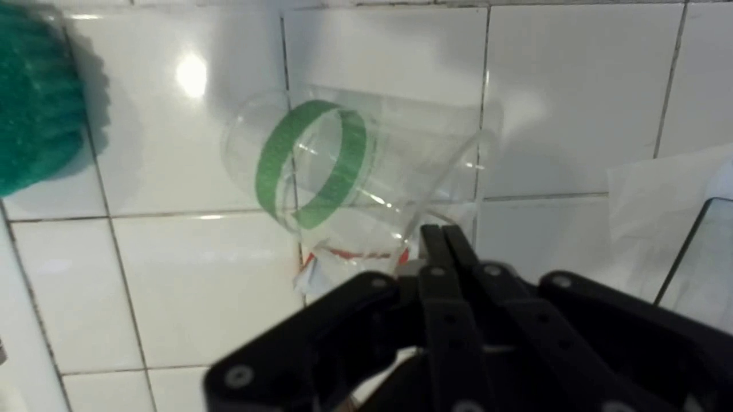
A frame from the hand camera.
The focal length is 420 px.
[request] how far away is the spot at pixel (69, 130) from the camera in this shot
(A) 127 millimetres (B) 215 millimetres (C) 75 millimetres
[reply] B
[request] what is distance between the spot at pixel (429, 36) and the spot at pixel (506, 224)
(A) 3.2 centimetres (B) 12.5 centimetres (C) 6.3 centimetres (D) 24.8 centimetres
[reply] B
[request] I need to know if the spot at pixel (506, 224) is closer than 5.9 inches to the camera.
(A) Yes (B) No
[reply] B
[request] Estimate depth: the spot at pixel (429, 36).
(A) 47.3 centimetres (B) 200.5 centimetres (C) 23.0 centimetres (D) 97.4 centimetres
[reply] C
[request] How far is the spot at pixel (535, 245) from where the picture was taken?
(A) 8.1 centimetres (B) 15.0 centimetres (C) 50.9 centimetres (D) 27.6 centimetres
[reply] D
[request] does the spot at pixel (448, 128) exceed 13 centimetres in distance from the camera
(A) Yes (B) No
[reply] A
